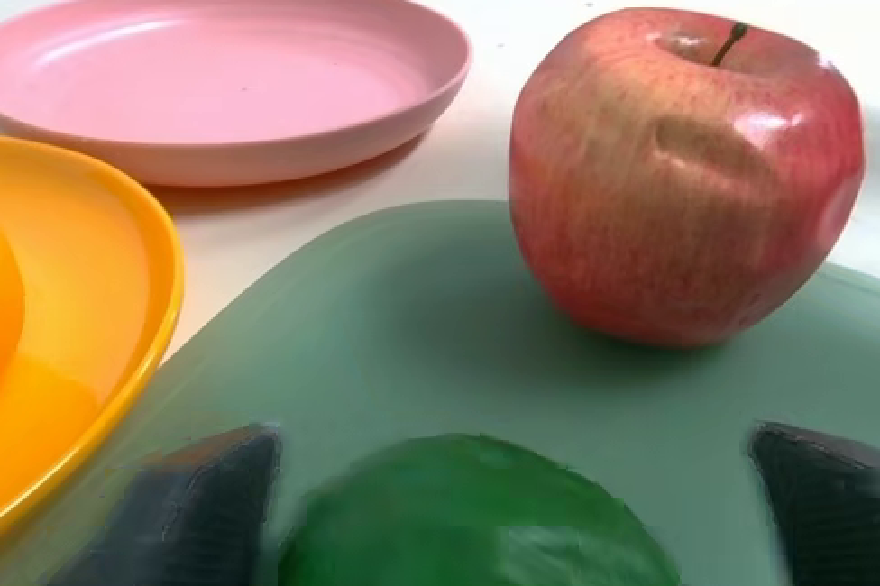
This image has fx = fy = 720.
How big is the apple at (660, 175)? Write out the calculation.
Real size ~ 7.4 cm
Edges: (511, 138), (845, 221)
Apparent size = sqrt((845 - 511)**2 + (221 - 138)**2) = 344 px
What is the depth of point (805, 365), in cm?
17.9
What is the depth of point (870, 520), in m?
0.072
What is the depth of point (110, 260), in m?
0.187
